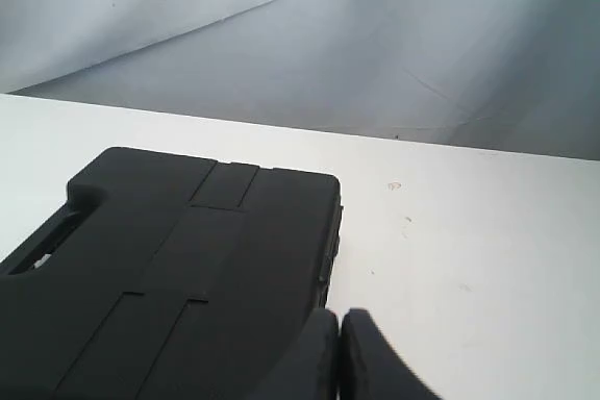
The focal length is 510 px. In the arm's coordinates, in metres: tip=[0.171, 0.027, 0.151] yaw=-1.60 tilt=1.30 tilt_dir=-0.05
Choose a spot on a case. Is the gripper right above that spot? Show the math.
Case: pixel (168, 282)
Spot straight below the gripper: below the image
Error right in the image ≈ -0.090 m
Error up in the image ≈ 0.156 m
Image right, in the arm's axes = (cos(yaw), sin(yaw)) = (cos(-1.60), sin(-1.60)) = (-0.029, -1.000)
Image up, in the arm's axes = (-sin(yaw), cos(yaw)) = (1.000, -0.029)
Move = error right × image right + error up × image up = -0.090 × (-0.029, -1.000) + 0.156 × (1.000, -0.029) = (0.159, 0.085) m
New position = tip + move = (0.171, 0.027) + (0.159, 0.085) = (0.330, 0.112) m
Length of the move = √(0.159² + 0.085²) = 0.180 m
Lined up (within 0.02 m)? 0.180 ≥ 0.02, so no
